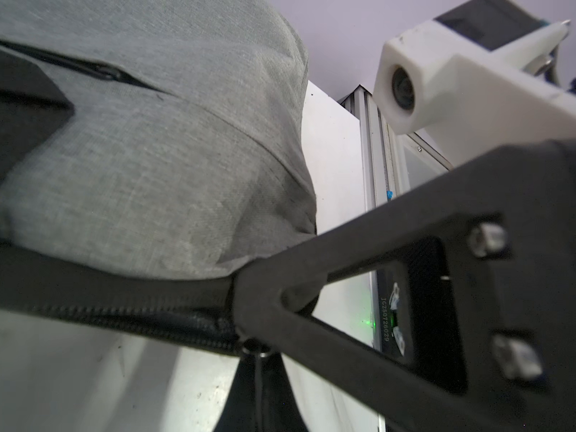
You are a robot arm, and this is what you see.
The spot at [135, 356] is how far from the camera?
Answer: 4.4 inches from the camera.
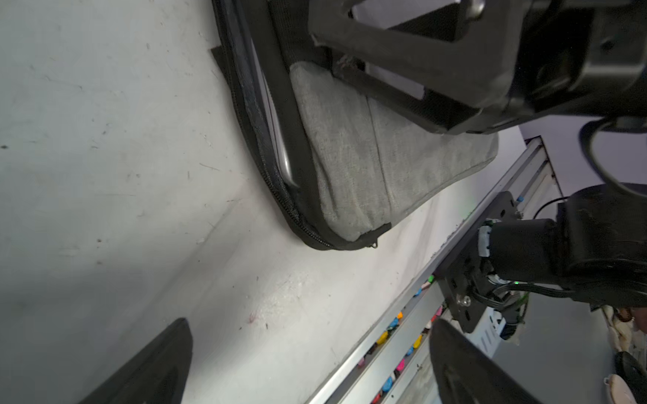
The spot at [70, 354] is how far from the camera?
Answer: 4.5 inches from the camera.
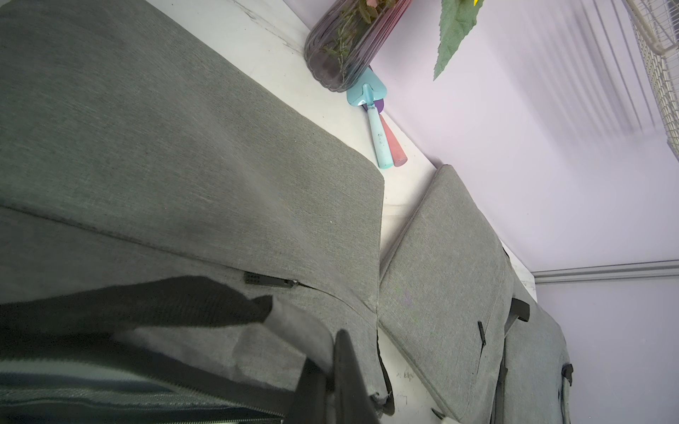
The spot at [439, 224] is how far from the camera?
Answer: 16.5 inches from the camera.
